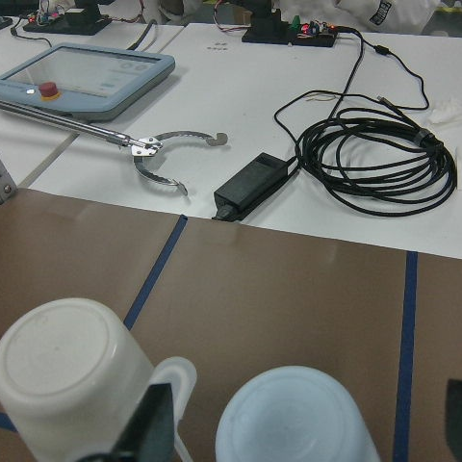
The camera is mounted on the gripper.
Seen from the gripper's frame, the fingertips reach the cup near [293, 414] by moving 0.4 centimeters to the left, 1.7 centimeters down and 1.7 centimeters forward.
